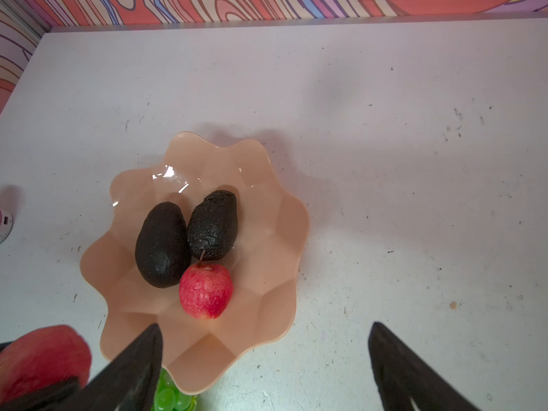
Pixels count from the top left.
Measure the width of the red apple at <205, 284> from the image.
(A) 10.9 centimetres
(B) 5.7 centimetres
(B)

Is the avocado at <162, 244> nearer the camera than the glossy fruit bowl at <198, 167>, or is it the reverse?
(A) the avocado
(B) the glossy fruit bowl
(A)

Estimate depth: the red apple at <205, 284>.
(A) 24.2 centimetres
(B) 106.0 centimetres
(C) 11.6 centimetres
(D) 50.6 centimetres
(A)

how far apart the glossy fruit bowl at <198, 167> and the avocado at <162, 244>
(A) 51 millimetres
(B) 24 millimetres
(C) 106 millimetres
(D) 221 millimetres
(C)

